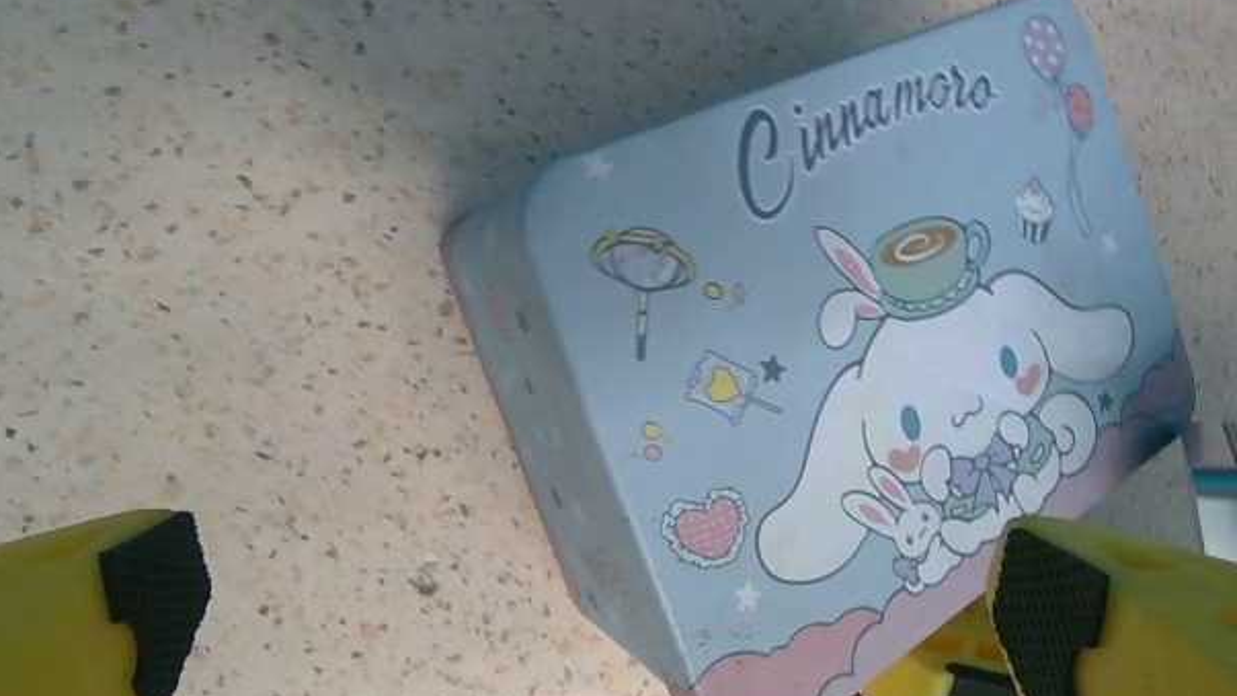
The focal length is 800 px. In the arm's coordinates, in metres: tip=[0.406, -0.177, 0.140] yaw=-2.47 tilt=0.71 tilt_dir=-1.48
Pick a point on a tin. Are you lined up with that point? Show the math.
Tin: at (846, 345)
Where the gripper would land if lowered vertically: (386, 439)
Gap right in the picture ≈ 0.085 m
Gap up in the picture ≈ 0.025 m
Picture right, in the arm's axes = (cos(yaw), sin(yaw)) = (cos(-2.47), sin(-2.47)) = (-0.783, -0.622)
Picture up, in the arm's axes = (-sin(yaw), cos(yaw)) = (0.622, -0.783)
Move = gap right × picture right + gap up × picture up = 0.085 × (-0.783, -0.622) + 0.025 × (0.622, -0.783) = (-0.051, -0.072) m
New position = tip + move = (0.406, -0.177) + (-0.051, -0.072) = (0.355, -0.249) m
Length of the move = √((-0.051)² + (-0.072)²) = 0.088 m
Lined up (within 0.02 m)? 0.088 ≥ 0.02, so no
